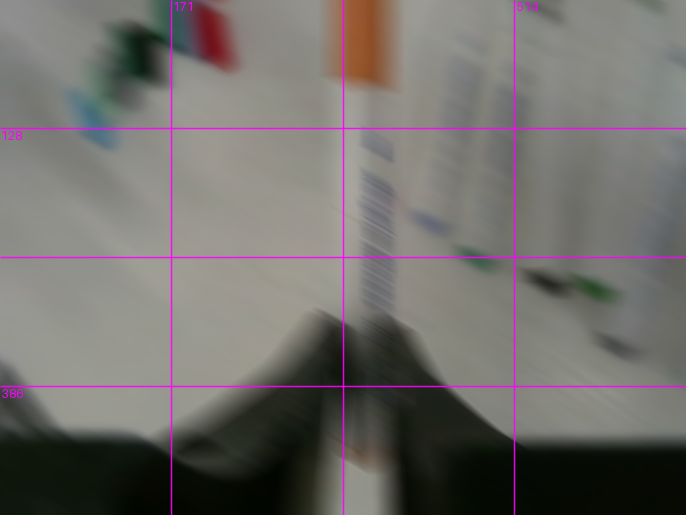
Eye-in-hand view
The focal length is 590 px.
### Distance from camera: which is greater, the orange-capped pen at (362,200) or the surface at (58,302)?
The surface at (58,302).

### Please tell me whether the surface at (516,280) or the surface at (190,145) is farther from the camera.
The surface at (190,145).

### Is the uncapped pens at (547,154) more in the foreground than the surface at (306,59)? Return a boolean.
True

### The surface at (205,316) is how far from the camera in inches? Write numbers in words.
Thirteen inches.

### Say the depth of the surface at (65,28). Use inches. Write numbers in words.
Sixteen inches.

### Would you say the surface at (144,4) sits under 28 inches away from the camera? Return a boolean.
True

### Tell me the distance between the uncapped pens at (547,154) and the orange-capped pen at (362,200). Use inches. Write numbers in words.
Five inches.

